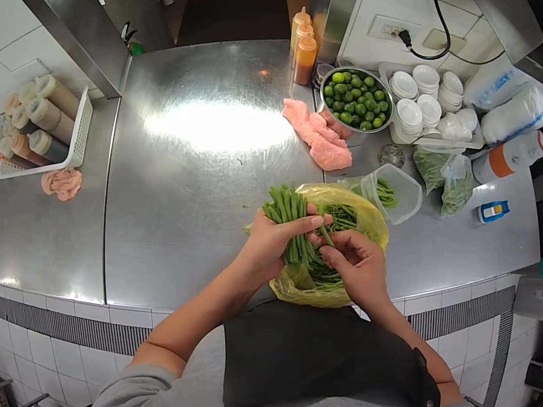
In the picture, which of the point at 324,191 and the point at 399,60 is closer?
the point at 324,191

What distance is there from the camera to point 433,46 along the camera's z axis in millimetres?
499

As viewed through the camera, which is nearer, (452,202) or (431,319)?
(452,202)

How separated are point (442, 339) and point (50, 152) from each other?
2.29 meters

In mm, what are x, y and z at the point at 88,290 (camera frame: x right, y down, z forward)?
(-473, 225, 556)

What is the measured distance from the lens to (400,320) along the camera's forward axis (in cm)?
33.8

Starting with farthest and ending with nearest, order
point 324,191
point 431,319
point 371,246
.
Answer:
1. point 431,319
2. point 324,191
3. point 371,246

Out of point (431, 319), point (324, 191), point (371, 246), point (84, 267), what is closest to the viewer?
point (371, 246)

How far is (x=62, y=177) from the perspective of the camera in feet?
1.86

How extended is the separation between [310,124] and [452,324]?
1.96 m

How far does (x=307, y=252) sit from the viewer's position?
1.237 ft

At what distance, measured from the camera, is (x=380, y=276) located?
1.129ft

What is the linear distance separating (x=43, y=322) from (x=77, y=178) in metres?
1.73

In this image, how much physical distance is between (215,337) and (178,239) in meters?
0.36

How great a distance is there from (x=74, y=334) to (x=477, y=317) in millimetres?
3048

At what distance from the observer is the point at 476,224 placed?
62.4 cm

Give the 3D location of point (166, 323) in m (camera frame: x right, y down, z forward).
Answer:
(-0.160, 0.186, 0.363)

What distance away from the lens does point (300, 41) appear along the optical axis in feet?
1.79

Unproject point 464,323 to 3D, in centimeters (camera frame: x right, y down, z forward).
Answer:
(152.3, 91.5, 155.1)

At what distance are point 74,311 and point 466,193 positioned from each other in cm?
213.1

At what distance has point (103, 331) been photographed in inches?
54.73

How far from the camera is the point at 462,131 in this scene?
0.58m

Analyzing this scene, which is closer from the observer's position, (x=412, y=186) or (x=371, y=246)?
(x=371, y=246)
